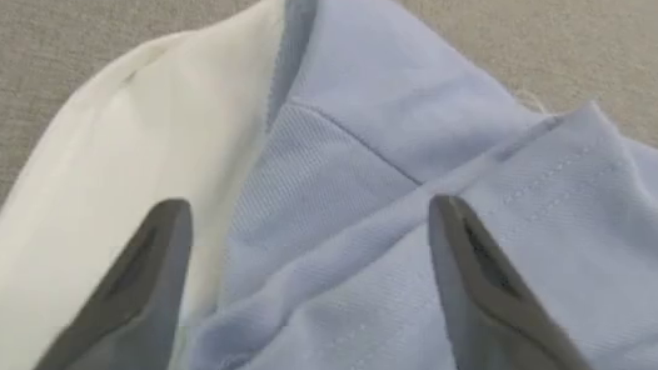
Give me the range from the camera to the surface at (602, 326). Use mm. 164
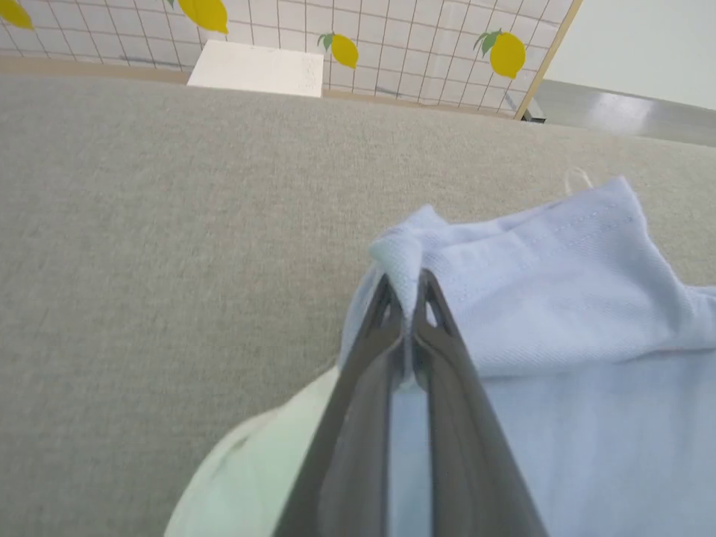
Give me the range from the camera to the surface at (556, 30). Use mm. 665
